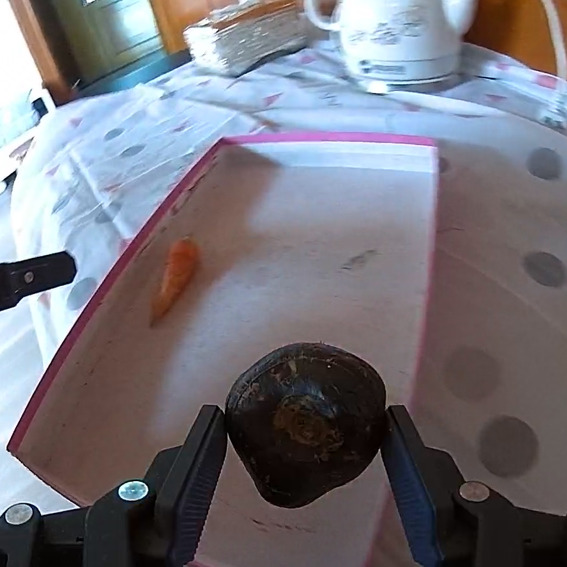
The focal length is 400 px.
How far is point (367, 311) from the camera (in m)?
0.217
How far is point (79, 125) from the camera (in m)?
0.556
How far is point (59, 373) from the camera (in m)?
0.199
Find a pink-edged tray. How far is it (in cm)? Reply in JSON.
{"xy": [312, 231], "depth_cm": 26.7}
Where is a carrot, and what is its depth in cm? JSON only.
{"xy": [182, 260], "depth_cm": 24.7}
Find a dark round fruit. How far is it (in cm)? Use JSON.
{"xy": [305, 418], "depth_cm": 10.2}
